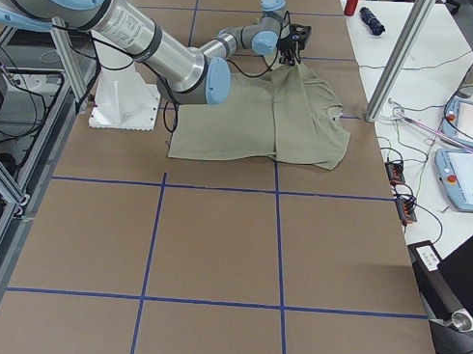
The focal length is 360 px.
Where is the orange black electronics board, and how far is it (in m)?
(395, 172), 1.374 m
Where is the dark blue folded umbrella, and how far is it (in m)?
(374, 24), 1.983 m
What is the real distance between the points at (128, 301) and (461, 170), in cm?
133.4
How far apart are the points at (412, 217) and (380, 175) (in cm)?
19.1
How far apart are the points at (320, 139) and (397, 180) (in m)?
0.329
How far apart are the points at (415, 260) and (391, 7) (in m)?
1.784
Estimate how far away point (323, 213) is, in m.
1.188
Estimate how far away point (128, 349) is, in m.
0.940
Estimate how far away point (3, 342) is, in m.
0.952
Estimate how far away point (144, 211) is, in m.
1.187
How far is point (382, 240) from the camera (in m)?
1.127
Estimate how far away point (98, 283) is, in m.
1.045
